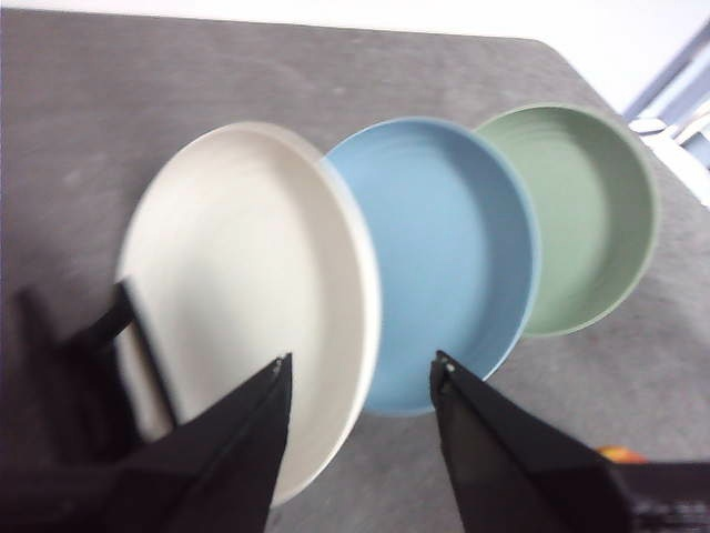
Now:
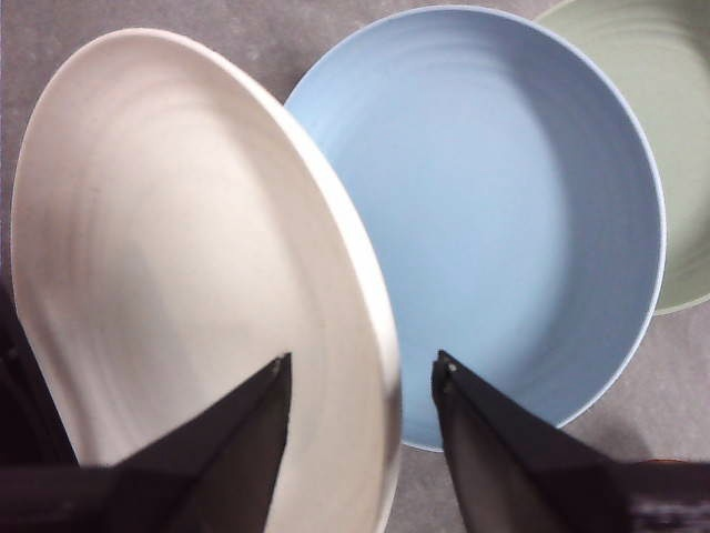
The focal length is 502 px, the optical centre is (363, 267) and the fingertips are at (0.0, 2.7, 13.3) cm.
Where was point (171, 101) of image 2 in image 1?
[247, 168]
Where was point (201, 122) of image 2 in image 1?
[264, 182]
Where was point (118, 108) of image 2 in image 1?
[214, 176]
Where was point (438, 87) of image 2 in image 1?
[406, 169]
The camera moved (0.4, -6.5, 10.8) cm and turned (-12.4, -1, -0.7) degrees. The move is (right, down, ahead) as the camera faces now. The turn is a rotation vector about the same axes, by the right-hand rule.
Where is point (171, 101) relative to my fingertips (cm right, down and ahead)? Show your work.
In image 1: (247, 168)
Lens distortion: small
Corrected for the turn = (247, 168) rotated by (12.4, 1, 0.7) degrees = (250, 47)
Parallax in x = 250 - 171 = 79 px
Pixels from centre = 250 - 363 = -113 px
Depth = (focal length * move right - pixels from centre * move ahead) / parallax = (502 * 0.4 - (-113) * 10.8) / 79 = (200.8 - (-1220.4)) / 79 = 1421.2 / 79 = 18.0 cm
Right of the camera = (x - centre x) * depth / focal length = (171 - 363) * 18.0 / 502 = -6.9 cm
Down from the camera = (y - centre y) * depth / focal length = (101 - 267) * 18.0 / 502 = -6.0 cm
Offset = (right, down, depth) - fingertips = (-6.9, -6.0, 18.0) - (0.0, 2.7, 13.3) = (-6.9, -8.7, 4.7) cm
Would closing now pinch that exact spot? no
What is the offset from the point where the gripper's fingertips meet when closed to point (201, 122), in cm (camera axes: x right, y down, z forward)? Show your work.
In image 1: (264, 182)
Lens distortion: small
Corrected for the turn = (264, 182) rotated by (12.4, 1, 0.7) degrees = (269, 63)
Parallax in x = 269 - 201 = 68 px
Pixels from centre = 269 - 363 = -94 px
Depth = (focal length * move right - pixels from centre * move ahead) / parallax = (502 * 0.4 - (-94) * 10.8) / 68 = (200.8 - (-1015.2)) / 68 = 1216 / 68 = 17.9 cm
Right of the camera = (x - centre x) * depth / focal length = (201 - 363) * 17.9 / 502 = -5.8 cm
Down from the camera = (y - centre y) * depth / focal length = (122 - 267) * 17.9 / 502 = -5.2 cm
Offset = (right, down, depth) - fingertips = (-5.8, -5.2, 17.9) - (0.0, 2.7, 13.3) = (-5.8, -7.9, 4.6) cm
Would closing now pinch that exact spot? no
